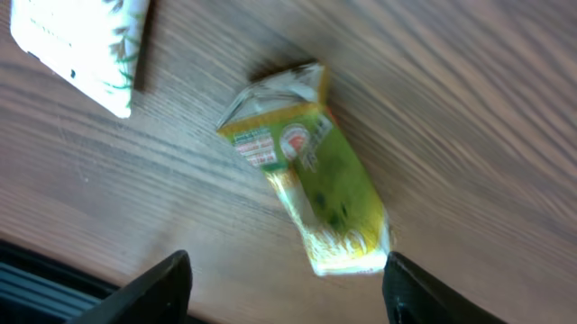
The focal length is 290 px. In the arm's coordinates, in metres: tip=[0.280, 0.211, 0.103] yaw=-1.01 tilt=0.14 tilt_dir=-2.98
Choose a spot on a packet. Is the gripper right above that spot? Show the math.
Packet: at (277, 124)
Spot straight below the gripper: (292, 176)
Gap right in the image ≈ -0.008 m
Gap up in the image ≈ 0.024 m
Image right, in the arm's axes = (cos(yaw), sin(yaw)) = (cos(-1.01), sin(-1.01)) = (0.532, -0.847)
Image up, in the arm's axes = (-sin(yaw), cos(yaw)) = (0.847, 0.532)
Move = gap right × image right + gap up × image up = -0.008 × (0.532, -0.847) + 0.024 × (0.847, 0.532) = (0.016, 0.020) m
New position = tip + move = (0.280, 0.211) + (0.016, 0.020) = (0.296, 0.231) m
Length of the move = √(0.016² + 0.020²) = 0.026 m
Lined up (within 0.02 m)? 0.026 ≥ 0.02, so no
